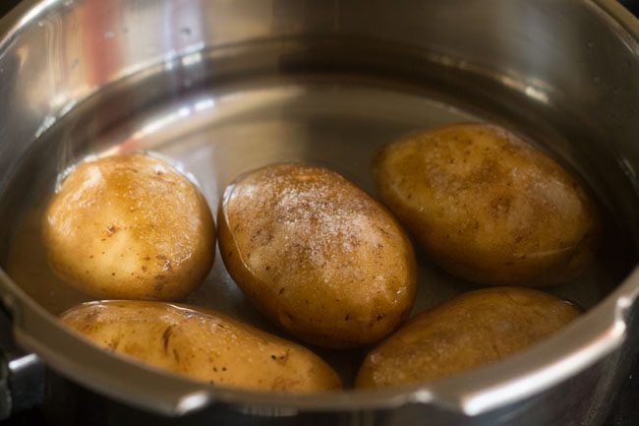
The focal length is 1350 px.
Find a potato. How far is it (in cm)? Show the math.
Location: (201, 346)
Opposite edges: (65, 313), (338, 380)
Span in pixels = √((338 − 65)² + (380 − 313)²) = 281 px
Real span ≈ 10.0 cm
Depth = focal length × real span ÷ span in pixels = 1350 × 10.0 ÷ 281 = 48.0 cm
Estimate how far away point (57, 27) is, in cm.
60.4
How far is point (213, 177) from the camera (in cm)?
62.4
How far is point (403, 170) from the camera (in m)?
0.56
